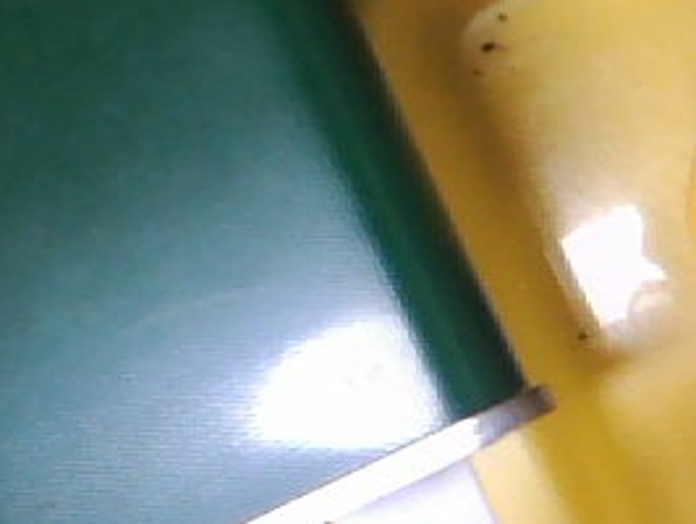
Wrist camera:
**Given the spot at pixel (276, 176) and the spot at pixel (644, 302), return the one closer to the camera.**
The spot at pixel (276, 176)

**Need depth of the spot at pixel (550, 315) from the camera. (in millimeters) A rough figure will do.**
About 259 millimetres

**The spot at pixel (537, 360) is further than the spot at pixel (252, 310) by how much in millimeters? A rough figure will do.**
About 32 millimetres

**What is the true 3D distance from the spot at pixel (644, 302) to the spot at pixel (550, 315) in millimeters? A rough figure will do.**
About 19 millimetres

**From where this photo was taken, how far away is the spot at pixel (294, 480) in millimeters? A rough figure will do.**
About 209 millimetres

**The spot at pixel (30, 187) is how far from the camera in millimeters? A rough figure will do.**
About 222 millimetres

**Checking: how far is the spot at pixel (252, 310) from the spot at pixel (30, 187) in millimeters? A rough figure will do.**
About 43 millimetres

